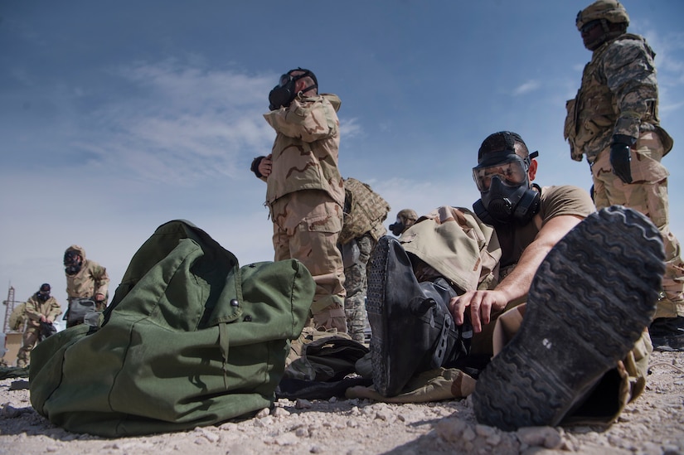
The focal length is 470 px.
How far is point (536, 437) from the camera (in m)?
1.007
